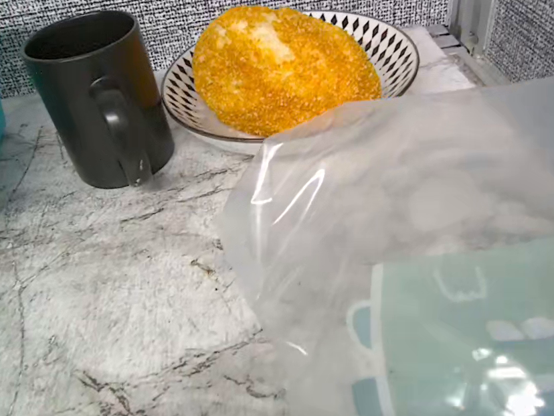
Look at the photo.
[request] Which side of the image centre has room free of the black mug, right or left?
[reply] right
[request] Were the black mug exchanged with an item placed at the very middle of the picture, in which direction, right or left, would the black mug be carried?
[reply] right
